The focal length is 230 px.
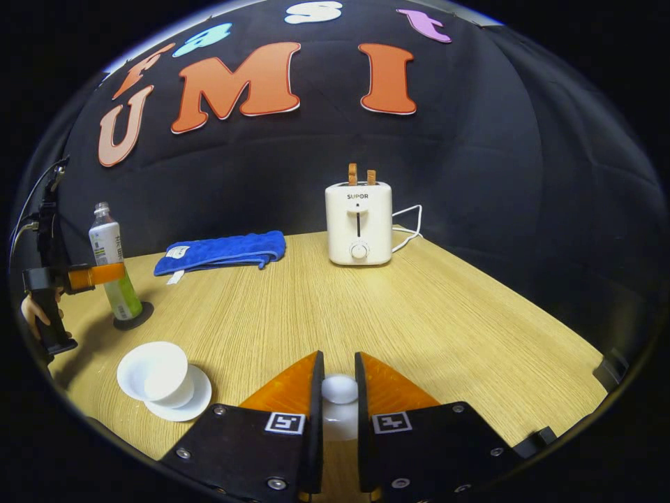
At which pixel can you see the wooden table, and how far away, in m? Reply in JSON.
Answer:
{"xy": [418, 327], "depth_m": 0.249}

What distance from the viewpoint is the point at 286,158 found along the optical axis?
58.1 cm

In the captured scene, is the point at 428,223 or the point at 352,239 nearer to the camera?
the point at 352,239

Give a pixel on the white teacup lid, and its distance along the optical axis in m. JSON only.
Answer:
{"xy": [338, 390], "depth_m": 0.103}

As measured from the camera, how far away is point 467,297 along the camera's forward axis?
0.298m

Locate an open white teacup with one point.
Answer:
[156, 369]

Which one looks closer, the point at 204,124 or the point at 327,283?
the point at 327,283

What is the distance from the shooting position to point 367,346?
23.0 cm

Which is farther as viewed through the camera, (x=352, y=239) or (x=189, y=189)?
(x=189, y=189)

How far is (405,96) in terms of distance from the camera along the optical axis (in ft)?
1.688

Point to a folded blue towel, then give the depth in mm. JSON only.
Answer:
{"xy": [220, 251], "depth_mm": 514}

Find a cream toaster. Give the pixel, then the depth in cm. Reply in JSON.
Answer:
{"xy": [359, 223], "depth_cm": 43.3}

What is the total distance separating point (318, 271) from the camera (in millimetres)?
452

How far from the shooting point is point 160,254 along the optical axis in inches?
23.79

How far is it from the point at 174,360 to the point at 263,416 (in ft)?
0.422

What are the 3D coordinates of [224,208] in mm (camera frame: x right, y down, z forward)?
(-334, -150, 612)

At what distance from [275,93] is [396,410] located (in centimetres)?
73.3

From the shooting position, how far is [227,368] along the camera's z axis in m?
0.196

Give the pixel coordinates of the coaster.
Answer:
(133,316)

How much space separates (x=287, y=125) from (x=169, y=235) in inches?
21.40

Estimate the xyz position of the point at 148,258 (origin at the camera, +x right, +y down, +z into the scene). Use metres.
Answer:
(-0.631, 0.021, 0.564)

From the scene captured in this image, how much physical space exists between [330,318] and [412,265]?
236mm

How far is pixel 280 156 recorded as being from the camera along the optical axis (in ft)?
1.886
